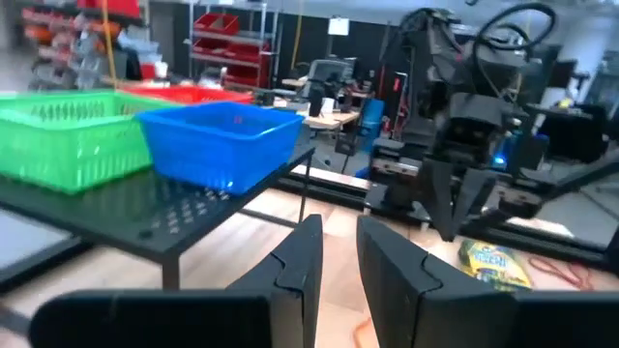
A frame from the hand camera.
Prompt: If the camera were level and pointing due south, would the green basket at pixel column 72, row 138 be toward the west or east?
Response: east

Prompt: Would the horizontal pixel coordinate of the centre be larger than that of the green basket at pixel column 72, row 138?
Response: yes

